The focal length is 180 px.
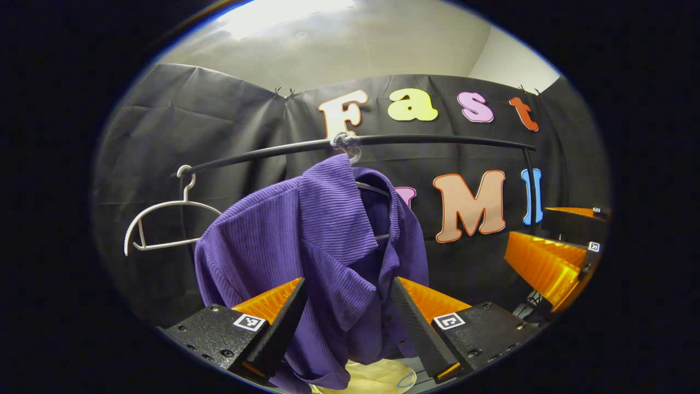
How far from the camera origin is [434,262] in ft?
1.893

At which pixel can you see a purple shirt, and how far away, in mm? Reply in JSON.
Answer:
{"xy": [322, 258], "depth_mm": 174}

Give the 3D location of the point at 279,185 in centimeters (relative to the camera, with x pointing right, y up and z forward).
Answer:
(-7.4, 1.5, 17.5)

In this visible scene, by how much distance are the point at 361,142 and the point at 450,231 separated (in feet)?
1.715

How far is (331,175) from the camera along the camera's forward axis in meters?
0.194

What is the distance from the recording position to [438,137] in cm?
25.0

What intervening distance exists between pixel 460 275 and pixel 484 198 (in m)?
0.374

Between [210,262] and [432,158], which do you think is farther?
[432,158]

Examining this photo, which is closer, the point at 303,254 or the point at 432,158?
the point at 303,254

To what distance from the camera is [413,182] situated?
0.612 meters

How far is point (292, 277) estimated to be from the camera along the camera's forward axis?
151mm

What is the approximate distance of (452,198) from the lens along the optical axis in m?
0.553

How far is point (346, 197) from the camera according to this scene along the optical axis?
18.3 cm

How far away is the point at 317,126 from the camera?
0.796 metres

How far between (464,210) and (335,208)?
56.9 centimetres

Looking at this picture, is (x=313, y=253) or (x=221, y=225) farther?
(x=313, y=253)

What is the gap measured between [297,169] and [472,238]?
0.853 metres

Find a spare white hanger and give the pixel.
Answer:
(163, 219)

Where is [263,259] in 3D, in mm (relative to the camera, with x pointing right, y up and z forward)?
(-84, -69, 149)
